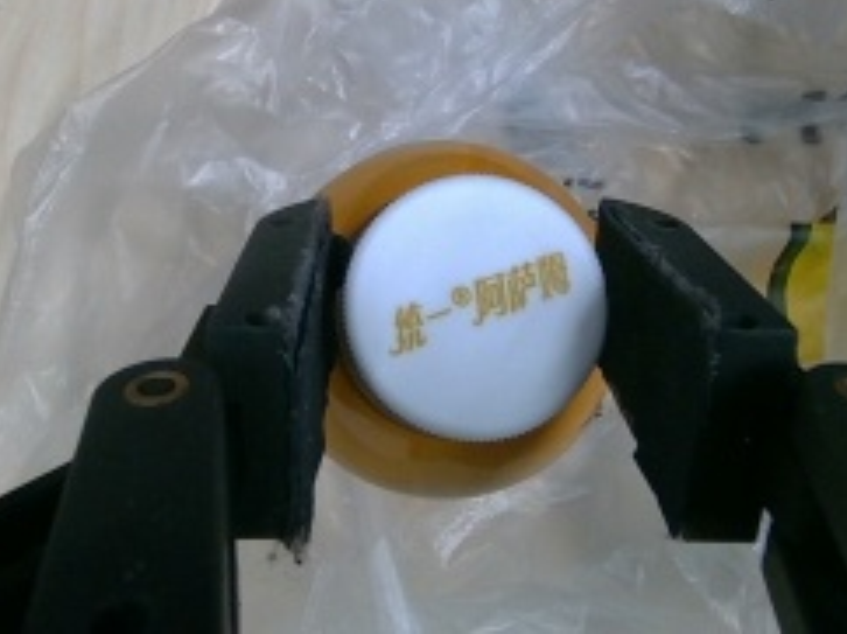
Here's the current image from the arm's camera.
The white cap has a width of 3 centimeters.
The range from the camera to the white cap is 9 centimeters.
